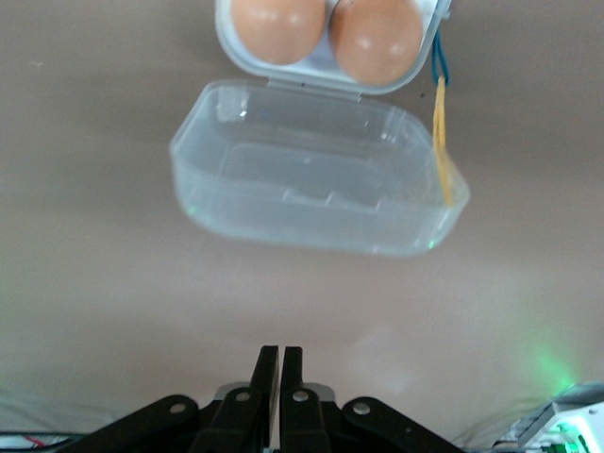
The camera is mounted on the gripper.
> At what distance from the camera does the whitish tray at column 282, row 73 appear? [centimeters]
approximately 18.3 cm
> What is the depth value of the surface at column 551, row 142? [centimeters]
approximately 24.9 cm
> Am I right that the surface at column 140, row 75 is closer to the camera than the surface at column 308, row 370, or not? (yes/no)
yes
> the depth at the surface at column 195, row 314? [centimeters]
approximately 36.9 cm
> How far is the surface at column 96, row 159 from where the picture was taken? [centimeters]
approximately 24.9 cm
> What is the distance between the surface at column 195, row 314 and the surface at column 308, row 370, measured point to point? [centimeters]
approximately 16.6 cm
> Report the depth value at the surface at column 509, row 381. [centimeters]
approximately 49.3 cm
